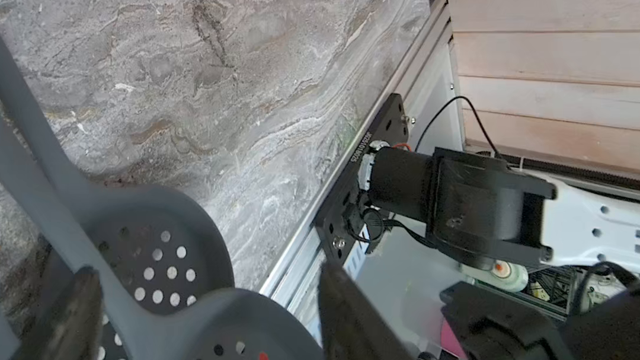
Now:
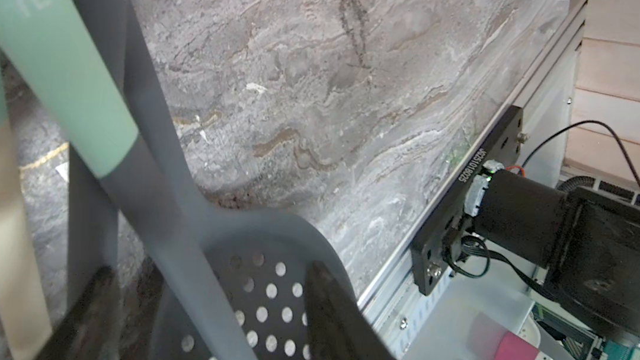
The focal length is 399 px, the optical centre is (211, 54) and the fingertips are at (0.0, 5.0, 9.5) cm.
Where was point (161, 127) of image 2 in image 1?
[33, 118]
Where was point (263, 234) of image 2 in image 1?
[144, 207]
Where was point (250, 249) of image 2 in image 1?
[135, 221]
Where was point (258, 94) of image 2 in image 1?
[128, 92]
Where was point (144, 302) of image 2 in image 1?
[44, 272]
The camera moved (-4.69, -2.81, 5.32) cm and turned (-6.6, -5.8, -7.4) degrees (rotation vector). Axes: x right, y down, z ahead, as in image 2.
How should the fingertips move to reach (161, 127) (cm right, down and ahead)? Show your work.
In image 1: (33, 118)
Lens distortion: small
Without the rotation = (33, 118) rotated by (6.6, 5.8, 7.4) degrees = (77, 50)
Shift in x = 77 - 161 = -84 px
Pixels from centre = 77 - 211 = -134 px
Depth = (focal length * move right - pixels from centre * move ahead) / shift = (399 * (-4.69) - (-134) * 5.32) / (-84) = (-1871.31 - (-712.88)) / (-84) = -1158.43 / (-84) = 13.8 cm
Right of the camera = (x - centre x) * depth / focal length = (161 - 211) * 13.8 / 399 = -1.7 cm
Down from the camera = (y - centre y) * depth / focal length = (127 - 54) * 13.8 / 399 = 2.5 cm
Offset = (right, down, depth) - fingertips = (-1.7, 2.5, 13.8) - (0.0, 5.0, 9.5) = (-1.7, -2.5, 4.3) cm
Between the fingers? no
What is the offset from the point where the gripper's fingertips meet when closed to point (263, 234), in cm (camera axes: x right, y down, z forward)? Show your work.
In image 1: (144, 207)
Lens distortion: small
Without the rotation = (144, 207) rotated by (6.6, 5.8, 7.4) degrees = (171, 148)
Shift in x = 171 - 263 = -92 px
Pixels from centre = 171 - 211 = -40 px
Depth = (focal length * move right - pixels from centre * move ahead) / shift = (399 * (-4.69) - (-40) * 5.32) / (-92) = (-1871.31 - (-212.8)) / (-92) = -1658.51 / (-92) = 18.0 cm
Right of the camera ~ 2.3 cm
Down from the camera ~ 7.6 cm
Offset = (right, down, depth) - fingertips = (2.3, 7.6, 18.0) - (0.0, 5.0, 9.5) = (2.3, 2.6, 8.5) cm
Between the fingers? no
